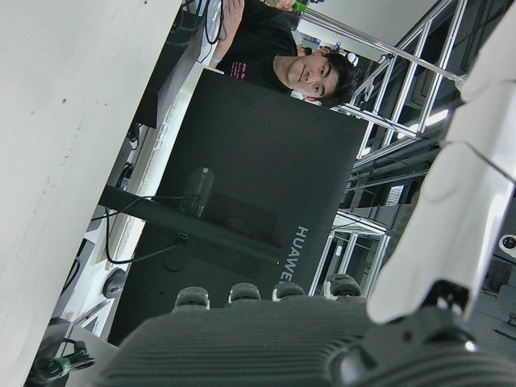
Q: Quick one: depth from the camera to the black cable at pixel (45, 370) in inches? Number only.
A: 22.0
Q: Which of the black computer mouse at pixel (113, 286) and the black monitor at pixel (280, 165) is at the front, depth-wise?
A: black monitor
